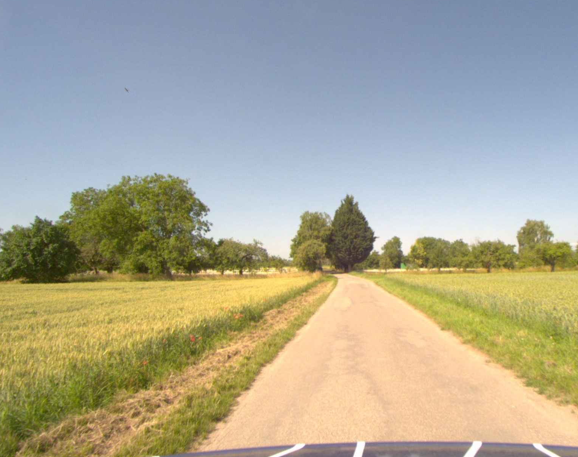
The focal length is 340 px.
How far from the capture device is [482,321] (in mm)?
9138

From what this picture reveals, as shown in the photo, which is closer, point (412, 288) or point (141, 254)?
point (412, 288)

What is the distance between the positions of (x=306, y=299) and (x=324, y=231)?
5967cm

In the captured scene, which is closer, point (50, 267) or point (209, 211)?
point (50, 267)

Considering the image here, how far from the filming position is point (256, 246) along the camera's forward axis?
51.6 m

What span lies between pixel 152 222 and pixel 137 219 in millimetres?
2734

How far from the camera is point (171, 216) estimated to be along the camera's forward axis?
48904mm

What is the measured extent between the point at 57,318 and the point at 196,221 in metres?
38.7

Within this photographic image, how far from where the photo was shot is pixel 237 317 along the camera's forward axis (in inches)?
381

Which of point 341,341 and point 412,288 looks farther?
point 412,288

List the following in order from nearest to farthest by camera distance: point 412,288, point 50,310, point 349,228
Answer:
1. point 50,310
2. point 412,288
3. point 349,228

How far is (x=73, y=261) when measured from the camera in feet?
153

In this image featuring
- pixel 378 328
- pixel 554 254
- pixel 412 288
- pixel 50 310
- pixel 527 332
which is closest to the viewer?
pixel 527 332

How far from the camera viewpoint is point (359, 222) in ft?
258

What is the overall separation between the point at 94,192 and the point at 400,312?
62352mm

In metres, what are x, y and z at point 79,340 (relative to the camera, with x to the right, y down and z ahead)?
(-4.27, 2.42, 8.14)

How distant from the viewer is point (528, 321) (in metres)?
6.87

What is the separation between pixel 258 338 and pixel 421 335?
4118 millimetres

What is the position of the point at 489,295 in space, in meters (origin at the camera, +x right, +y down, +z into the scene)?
(7.31, 2.40, 11.18)

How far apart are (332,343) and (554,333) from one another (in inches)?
190

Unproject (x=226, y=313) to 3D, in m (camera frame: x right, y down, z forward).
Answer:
(-1.71, 2.52, 10.46)

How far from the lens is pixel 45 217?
46.7 meters

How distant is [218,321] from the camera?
328 inches
